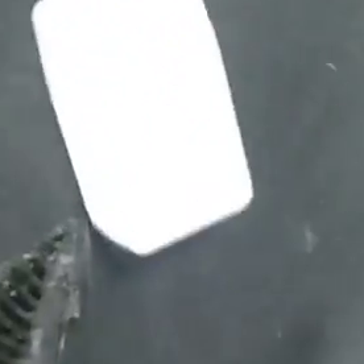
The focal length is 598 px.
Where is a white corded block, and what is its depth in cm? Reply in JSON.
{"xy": [141, 102], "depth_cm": 12.4}
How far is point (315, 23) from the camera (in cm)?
14.7
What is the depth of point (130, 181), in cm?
12.6
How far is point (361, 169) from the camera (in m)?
0.165
